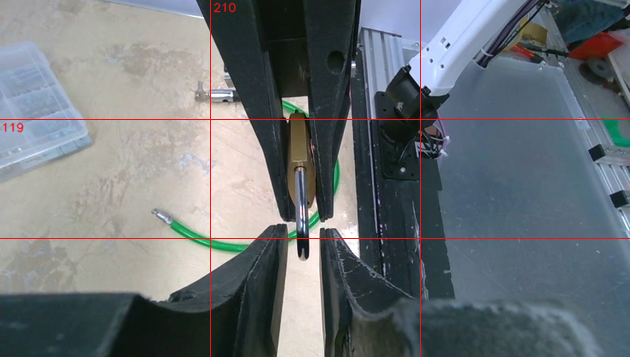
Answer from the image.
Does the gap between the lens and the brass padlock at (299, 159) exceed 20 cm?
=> no
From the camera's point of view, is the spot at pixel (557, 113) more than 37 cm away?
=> yes
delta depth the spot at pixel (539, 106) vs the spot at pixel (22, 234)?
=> 33.7 cm
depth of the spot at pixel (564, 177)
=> 65.9 cm
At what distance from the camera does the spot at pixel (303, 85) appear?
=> 17.2 cm
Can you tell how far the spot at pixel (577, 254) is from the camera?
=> 57.4 cm
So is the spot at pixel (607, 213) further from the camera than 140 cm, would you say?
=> no
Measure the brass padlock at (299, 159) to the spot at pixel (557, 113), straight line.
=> 85.5 cm
